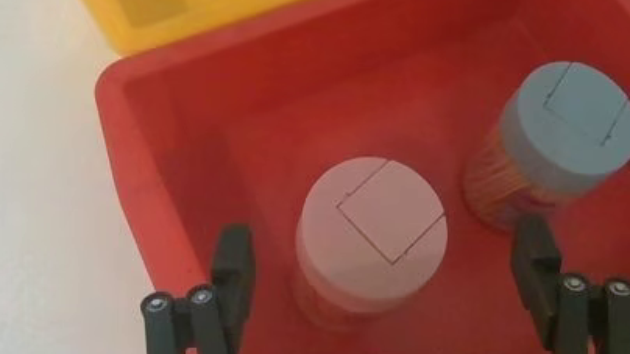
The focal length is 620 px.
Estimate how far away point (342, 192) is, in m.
0.206
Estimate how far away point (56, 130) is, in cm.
29.1
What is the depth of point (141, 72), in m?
0.232
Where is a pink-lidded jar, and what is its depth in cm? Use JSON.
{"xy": [371, 225], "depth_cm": 20.2}
